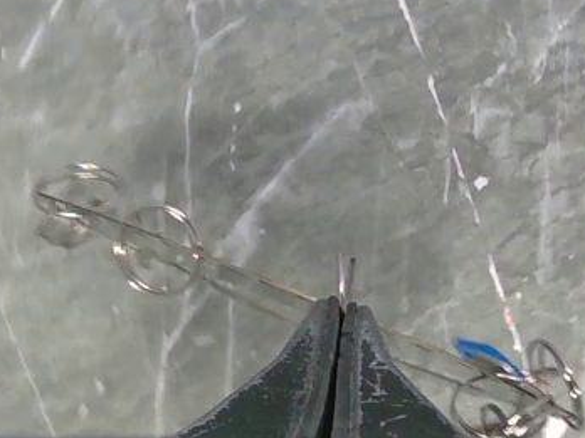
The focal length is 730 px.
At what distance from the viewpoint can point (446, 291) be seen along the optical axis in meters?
0.351

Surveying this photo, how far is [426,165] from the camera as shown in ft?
1.199

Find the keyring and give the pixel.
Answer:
(158, 250)

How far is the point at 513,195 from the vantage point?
366 millimetres

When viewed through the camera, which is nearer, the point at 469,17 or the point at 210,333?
the point at 210,333

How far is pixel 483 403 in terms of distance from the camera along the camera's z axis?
340 mm

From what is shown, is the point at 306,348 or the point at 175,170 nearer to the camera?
the point at 306,348

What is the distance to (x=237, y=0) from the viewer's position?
1.238 feet

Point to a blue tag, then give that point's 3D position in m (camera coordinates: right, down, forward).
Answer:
[484, 353], at (0.095, 0.066, 0.346)

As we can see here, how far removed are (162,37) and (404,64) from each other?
123mm

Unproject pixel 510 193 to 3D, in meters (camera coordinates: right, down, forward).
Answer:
(0.113, -0.013, 0.366)

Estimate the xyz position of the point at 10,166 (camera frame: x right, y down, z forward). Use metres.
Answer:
(-0.127, -0.024, 0.349)

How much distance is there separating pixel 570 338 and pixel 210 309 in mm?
178

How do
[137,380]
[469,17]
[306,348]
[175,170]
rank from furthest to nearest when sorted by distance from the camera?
1. [469,17]
2. [175,170]
3. [137,380]
4. [306,348]

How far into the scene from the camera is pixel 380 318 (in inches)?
13.62

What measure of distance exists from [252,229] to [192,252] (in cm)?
3.0

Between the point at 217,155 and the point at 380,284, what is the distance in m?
0.101

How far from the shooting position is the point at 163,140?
1.172 feet

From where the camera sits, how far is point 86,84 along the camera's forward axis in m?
0.361
